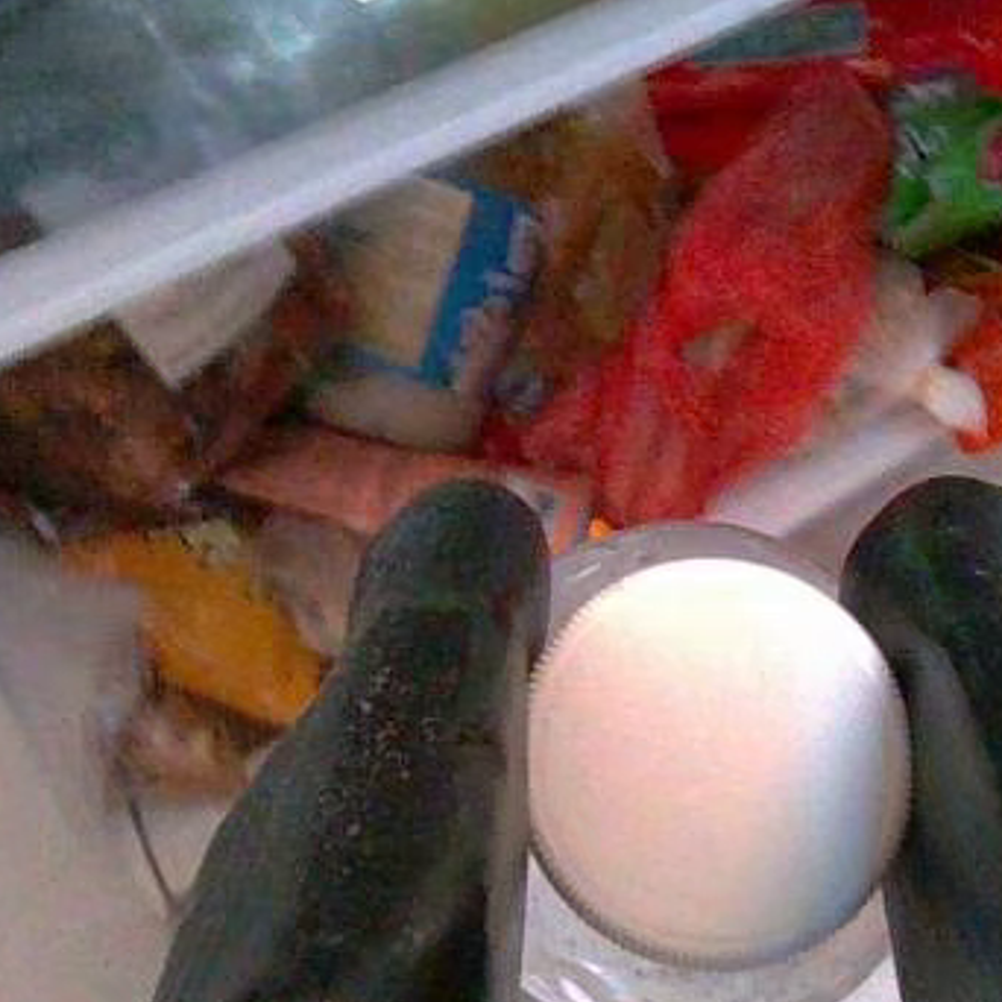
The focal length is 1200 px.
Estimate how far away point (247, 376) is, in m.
0.405
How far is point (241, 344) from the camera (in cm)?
39.5
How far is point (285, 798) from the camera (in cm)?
6.4
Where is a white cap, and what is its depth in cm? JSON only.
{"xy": [722, 783], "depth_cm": 8.3}
